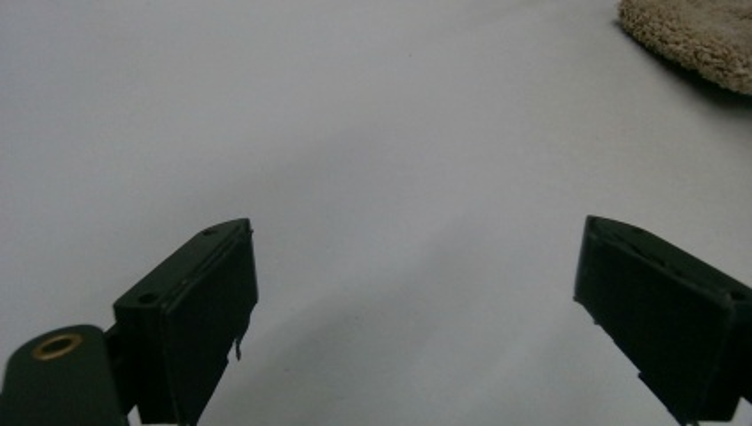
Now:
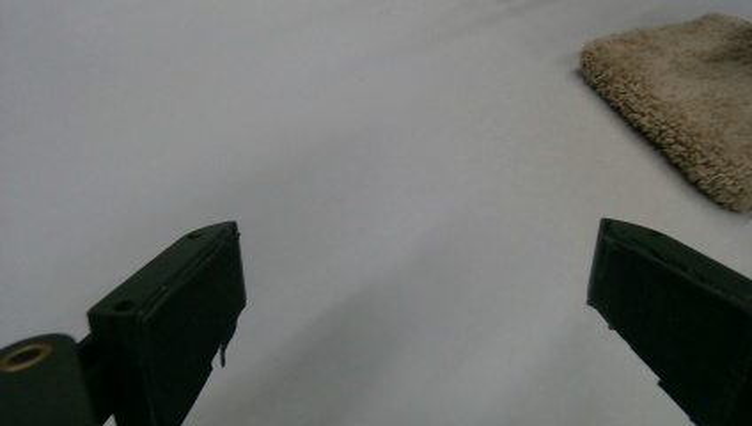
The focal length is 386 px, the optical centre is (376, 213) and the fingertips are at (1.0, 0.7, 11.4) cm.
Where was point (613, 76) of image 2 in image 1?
[650, 17]
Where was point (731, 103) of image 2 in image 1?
out of view
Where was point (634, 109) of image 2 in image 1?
[669, 40]
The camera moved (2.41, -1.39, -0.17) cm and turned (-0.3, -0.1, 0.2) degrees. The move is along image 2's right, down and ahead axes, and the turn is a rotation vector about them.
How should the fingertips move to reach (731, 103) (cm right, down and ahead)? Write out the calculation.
Same point in image 1: out of view, so can't triangulate
Estimated depth ≈ 21.6 cm
Right of the camera = (x − centre x) × depth ÷ focal length = (731 − 376) × 21.6 ÷ 386 = 19.9 cm
Down from the camera = (y − centre y) × depth ÷ focal length = (103 − 213) × 21.6 ÷ 386 = -6.2 cm
Offset = (right, down, depth) − fingertips = (19.9, -6.2, 21.6) − (1.0, 0.7, 11.4) = (18.9, -6.9, 10.2) cm
Would closing now pinch that exact spot? no
